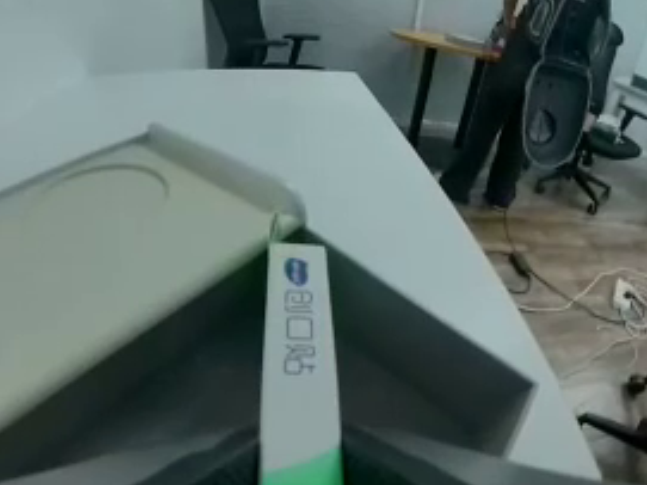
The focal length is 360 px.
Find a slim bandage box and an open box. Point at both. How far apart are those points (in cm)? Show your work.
Slim bandage box: pixel (299, 364), depth ≈ 11.1 cm
Open box: pixel (8, 340), depth ≈ 9.9 cm
Difference in the image plane ≈ 9.7 cm
Depth difference = 11.1 − 9.9 = 1.2 cm
Distance = √(difference in the image plane² + depth difference²) = √(9.7² + 1.2²) = 9.8 cm
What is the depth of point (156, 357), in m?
0.137
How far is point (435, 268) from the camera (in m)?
0.243
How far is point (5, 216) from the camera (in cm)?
14.5
